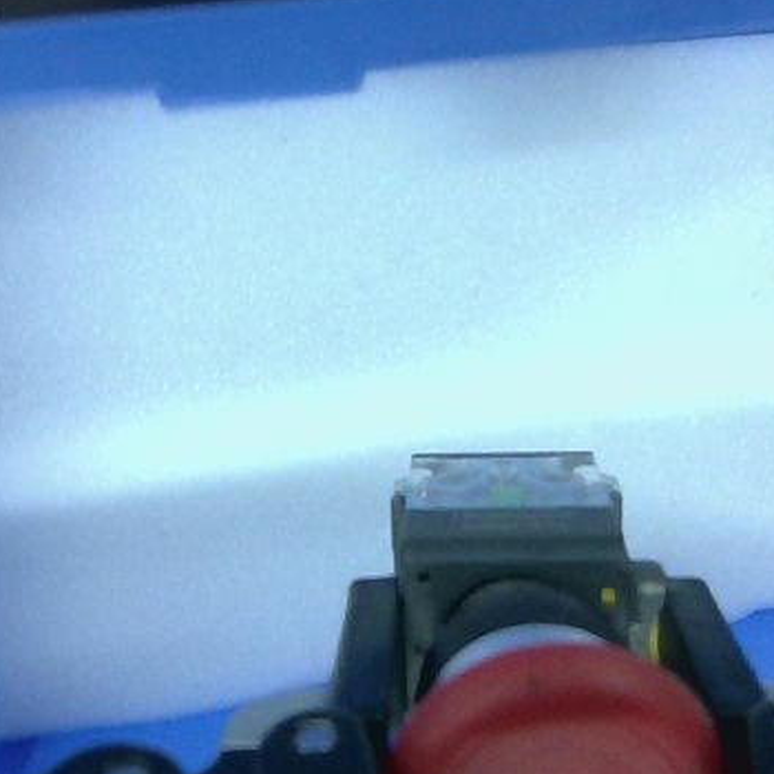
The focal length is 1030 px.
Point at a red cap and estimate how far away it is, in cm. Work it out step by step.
Location: (547, 722)
Edges: (408, 723), (710, 723)
Size in pixels = 710 - 408 = 302 px
Physical size ≈ 3.3 cm
Distance from the camera = focal length · physical size / size in pixels = 1030 · 3.3 / 302 = 11.3 cm
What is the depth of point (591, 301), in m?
0.299
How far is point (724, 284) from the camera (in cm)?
30.3
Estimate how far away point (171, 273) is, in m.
0.280
